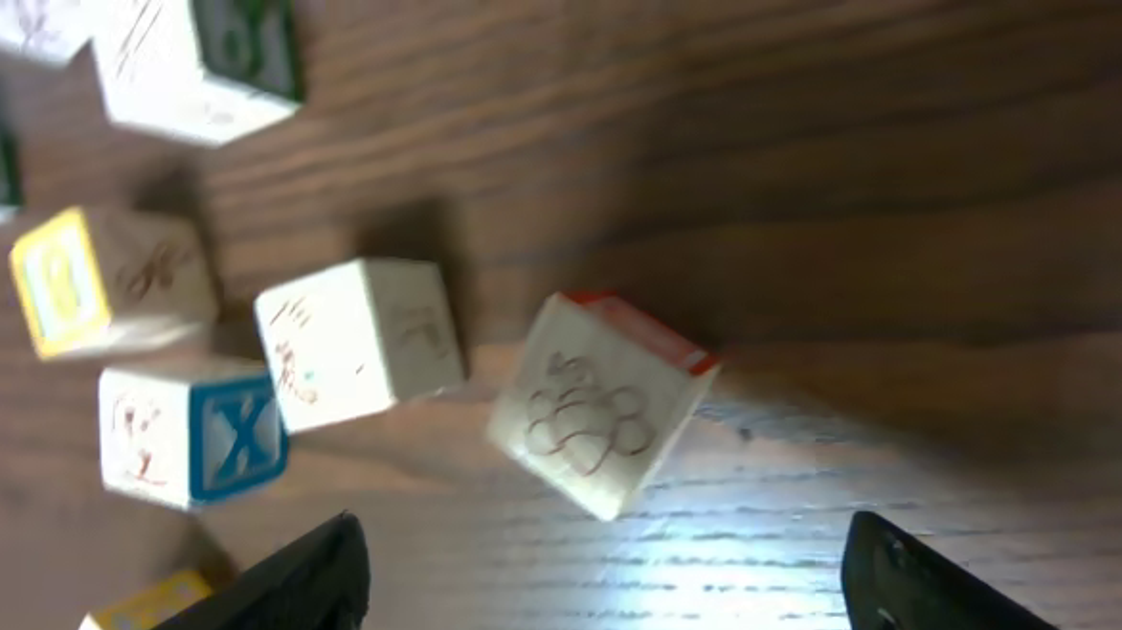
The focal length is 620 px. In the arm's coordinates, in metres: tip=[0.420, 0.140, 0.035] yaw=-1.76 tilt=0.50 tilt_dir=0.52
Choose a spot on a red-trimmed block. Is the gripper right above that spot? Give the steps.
Red-trimmed block: at (602, 401)
Going straight down, the gripper lands at: (663, 491)
Gap right in the image ≈ -0.005 m
Gap up in the image ≈ 0.024 m
Image right, in the arm's axes = (cos(yaw), sin(yaw)) = (cos(-1.76), sin(-1.76)) = (-0.188, -0.982)
Image up, in the arm's axes = (-sin(yaw), cos(yaw)) = (0.982, -0.188)
Move = gap right · image right + gap up · image up = -0.005 · (-0.188, -0.982) + 0.024 · (0.982, -0.188) = (0.025, 0.000) m
Goal = tip + move = (0.420, 0.140) + (0.025, 0.000) = (0.445, 0.140) m
Distance to move = √(0.025² + 0.000²) = 0.025 m
Lined up (within 0.02 m)? 0.025 ≥ 0.02, so no
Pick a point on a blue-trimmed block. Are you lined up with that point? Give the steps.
Blue-trimmed block: at (190, 431)
Going straight down, the gripper lands at: (663, 491)
Gap right in the image ≈ -0.105 m
Gap up in the image ≈ 0.010 m
Image right, in the arm's axes = (cos(yaw), sin(yaw)) = (cos(-1.76), sin(-1.76)) = (-0.188, -0.982)
Image up, in the arm's axes = (-sin(yaw), cos(yaw)) = (0.982, -0.188)
Move = gap right · image right + gap up · image up = -0.105 · (-0.188, -0.982) + 0.010 · (0.982, -0.188) = (0.030, 0.101) m
Goal = tip + move = (0.420, 0.140) + (0.030, 0.101) = (0.450, 0.241) m
Distance to move = √(0.030² + 0.101²) = 0.105 m
Lined up (within 0.02 m)? 0.105 ≥ 0.02, so no
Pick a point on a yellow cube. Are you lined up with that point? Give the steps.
Yellow cube: at (100, 282)
Going straight down, the gripper lands at: (663, 491)
Gap right in the image ≈ -0.132 m
Gap up in the image ≈ 0.045 m
Image right, in the arm's axes = (cos(yaw), sin(yaw)) = (cos(-1.76), sin(-1.76)) = (-0.188, -0.982)
Image up, in the arm's axes = (-sin(yaw), cos(yaw)) = (0.982, -0.188)
Move = gap right · image right + gap up · image up = -0.132 · (-0.188, -0.982) + 0.045 · (0.982, -0.188) = (0.069, 0.121) m
Goal = tip + move = (0.420, 0.140) + (0.069, 0.121) = (0.489, 0.261) m
Distance to move = √(0.069² + 0.121²) = 0.139 m
Lined up (within 0.02 m)? 0.139 ≥ 0.02, so no
